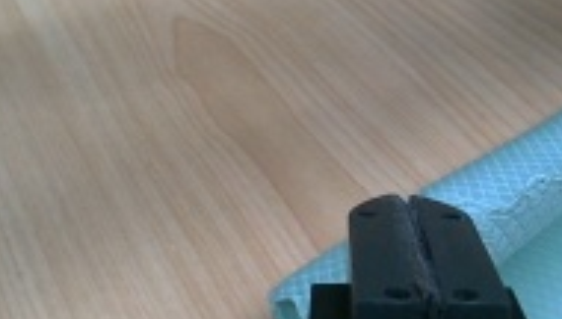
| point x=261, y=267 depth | 16.4 cm |
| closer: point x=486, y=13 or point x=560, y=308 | point x=560, y=308 |
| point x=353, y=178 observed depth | 18.3 cm |
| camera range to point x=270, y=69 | 22.2 cm |
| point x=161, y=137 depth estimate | 20.3 cm |
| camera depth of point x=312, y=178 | 18.5 cm |
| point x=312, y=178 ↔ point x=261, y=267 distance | 3.3 cm |
